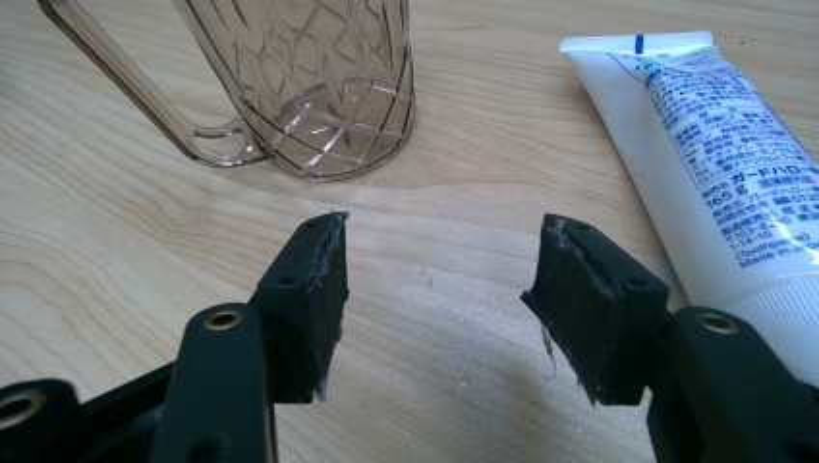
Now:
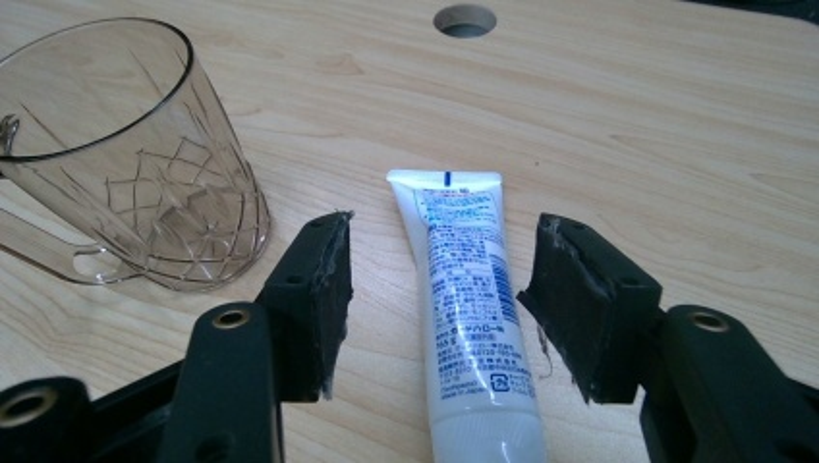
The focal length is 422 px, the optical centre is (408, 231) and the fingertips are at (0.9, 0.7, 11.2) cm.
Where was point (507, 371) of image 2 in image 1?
out of view
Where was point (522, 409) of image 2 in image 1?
out of view
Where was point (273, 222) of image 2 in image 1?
[416, 111]
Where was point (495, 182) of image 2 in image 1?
[704, 43]
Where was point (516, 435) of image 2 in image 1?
out of view
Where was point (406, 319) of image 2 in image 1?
[611, 205]
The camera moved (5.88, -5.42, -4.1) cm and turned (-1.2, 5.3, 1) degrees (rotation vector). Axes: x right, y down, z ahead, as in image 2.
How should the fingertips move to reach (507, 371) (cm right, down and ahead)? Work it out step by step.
Same point in image 1: out of view, so can't triangulate
Depth by eye ≈ 14.4 cm
Right of the camera = (x - centre x) · depth / focal length = (507 - 408) · 14.4 / 422 = 3.4 cm
Down from the camera = (y - centre y) · depth / focal length = (371 - 231) · 14.4 / 422 = 4.8 cm
From the fingertips = (right, down, depth) - fingertips = (3.4, 4.8, 14.4) - (0.9, 0.7, 11.2) = (2.5, 4.1, 3.2) cm
Between the fingers? no
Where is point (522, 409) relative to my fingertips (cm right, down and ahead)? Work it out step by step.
Same point in image 1: out of view, so can't triangulate
Depth by eye ≈ 13.8 cm
Right of the camera = (x - centre x) · depth / focal length = (522 - 408) · 13.8 / 422 = 3.7 cm
Down from the camera = (y - centre y) · depth / focal length = (409 - 231) · 13.8 / 422 = 5.8 cm
From the fingertips = (right, down, depth) - fingertips = (3.7, 5.8, 13.8) - (0.9, 0.7, 11.2) = (2.8, 5.1, 2.6) cm
Between the fingers? no
